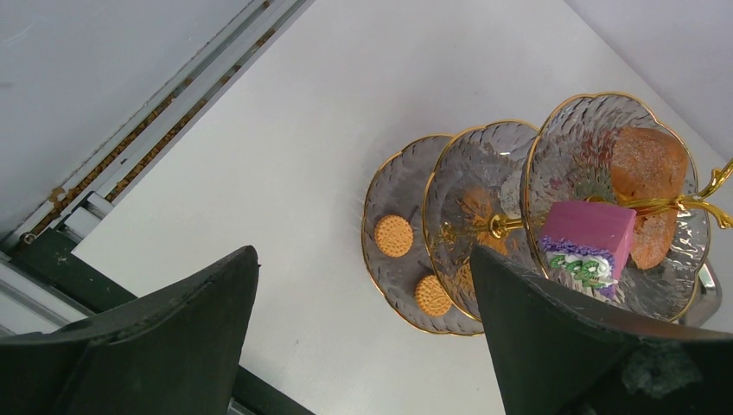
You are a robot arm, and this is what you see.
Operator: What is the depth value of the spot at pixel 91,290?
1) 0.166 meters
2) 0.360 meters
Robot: 2
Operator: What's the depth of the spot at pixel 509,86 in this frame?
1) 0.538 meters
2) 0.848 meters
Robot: 1
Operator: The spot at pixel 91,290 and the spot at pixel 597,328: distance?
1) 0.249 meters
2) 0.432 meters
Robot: 2
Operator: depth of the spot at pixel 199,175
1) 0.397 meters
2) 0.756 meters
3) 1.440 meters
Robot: 1
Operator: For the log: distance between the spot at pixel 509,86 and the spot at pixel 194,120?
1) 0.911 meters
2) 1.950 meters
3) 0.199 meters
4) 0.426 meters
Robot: 4
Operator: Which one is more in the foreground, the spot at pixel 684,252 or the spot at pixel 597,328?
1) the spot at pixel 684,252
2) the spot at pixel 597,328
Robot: 2
